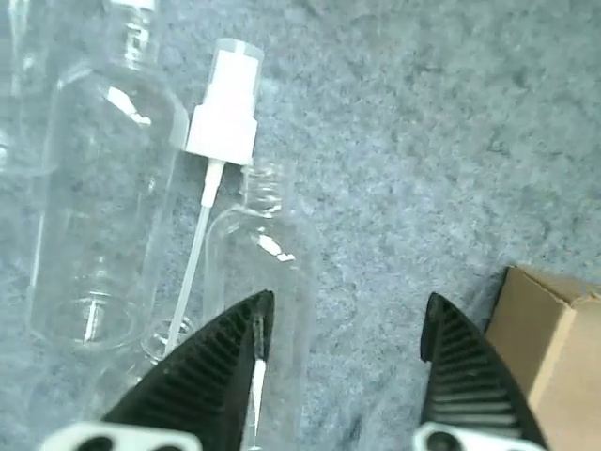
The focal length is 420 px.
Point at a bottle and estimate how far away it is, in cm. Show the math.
Pixel: (117, 129)
Opposite edges: (57, 166), (170, 183)
Size in the image = sqrt((170 - 57)**2 + (183 - 166)**2) = 114 px
True size ~ 4.3 cm
Distance = focal length * true size / size in the image = 420 * 4.3 / 114 = 15.8 cm
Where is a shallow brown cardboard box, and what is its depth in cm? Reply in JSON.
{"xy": [543, 331], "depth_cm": 14.7}
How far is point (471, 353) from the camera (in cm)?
10.8
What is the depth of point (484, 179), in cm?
17.1
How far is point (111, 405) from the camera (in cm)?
19.0
